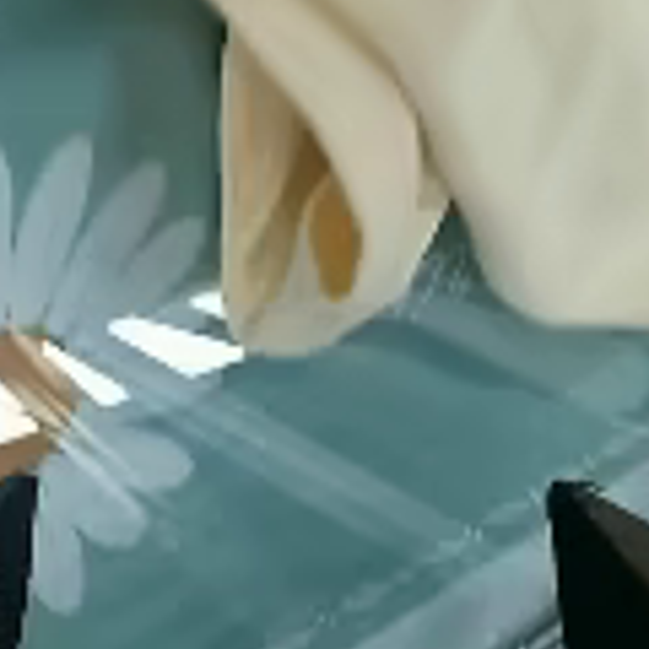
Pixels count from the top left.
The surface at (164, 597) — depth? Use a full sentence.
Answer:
In this image, the depth of the surface at (164, 597) is roughly 31.4 centimetres.
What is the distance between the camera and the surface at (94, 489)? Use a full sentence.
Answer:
Along the camera's viewing axis, the surface at (94, 489) is 28.3 centimetres out.
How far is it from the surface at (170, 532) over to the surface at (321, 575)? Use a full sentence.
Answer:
The straight-line distance between the surface at (170, 532) and the surface at (321, 575) is 6.7 centimetres.
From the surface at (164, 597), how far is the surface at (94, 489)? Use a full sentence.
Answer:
The direct distance between the surface at (164, 597) and the surface at (94, 489) works out to 4.5 centimetres.
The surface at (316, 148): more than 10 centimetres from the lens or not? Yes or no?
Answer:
Yes.
